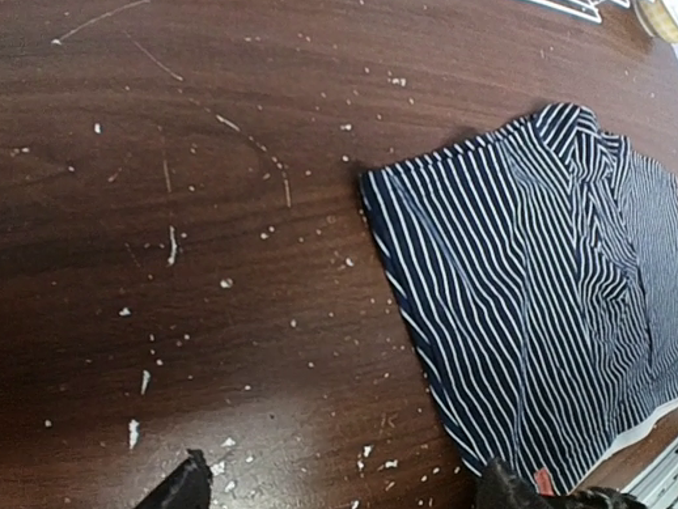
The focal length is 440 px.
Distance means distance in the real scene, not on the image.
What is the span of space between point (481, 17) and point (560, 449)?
1.018ft

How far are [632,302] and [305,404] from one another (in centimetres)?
28.6

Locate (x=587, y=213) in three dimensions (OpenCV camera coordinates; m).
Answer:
(0.187, -0.031, 0.295)

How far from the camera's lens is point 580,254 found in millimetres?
275

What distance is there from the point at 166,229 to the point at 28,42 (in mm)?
121

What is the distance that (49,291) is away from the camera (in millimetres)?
151

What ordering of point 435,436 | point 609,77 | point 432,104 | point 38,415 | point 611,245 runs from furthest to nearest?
1. point 609,77
2. point 611,245
3. point 432,104
4. point 435,436
5. point 38,415

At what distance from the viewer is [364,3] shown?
24.3 centimetres

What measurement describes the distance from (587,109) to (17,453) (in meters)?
0.438

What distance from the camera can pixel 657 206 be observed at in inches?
14.12

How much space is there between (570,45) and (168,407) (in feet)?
1.380

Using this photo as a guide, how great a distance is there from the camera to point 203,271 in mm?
180

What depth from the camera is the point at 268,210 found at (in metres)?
0.196

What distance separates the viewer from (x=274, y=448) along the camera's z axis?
0.584 ft

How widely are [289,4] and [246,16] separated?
2.8cm

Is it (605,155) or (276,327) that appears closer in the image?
(276,327)

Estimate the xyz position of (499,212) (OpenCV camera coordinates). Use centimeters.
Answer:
(9.4, -2.5, 24.6)

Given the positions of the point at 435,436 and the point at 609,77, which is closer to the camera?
the point at 435,436

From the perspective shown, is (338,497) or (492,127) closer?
(338,497)

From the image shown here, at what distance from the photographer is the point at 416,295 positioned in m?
0.215

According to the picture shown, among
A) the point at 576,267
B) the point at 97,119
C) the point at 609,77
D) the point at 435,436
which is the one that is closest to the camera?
the point at 97,119

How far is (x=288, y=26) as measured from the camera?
0.715 feet

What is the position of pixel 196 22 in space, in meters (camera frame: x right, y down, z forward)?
(-0.073, -0.118, 0.196)
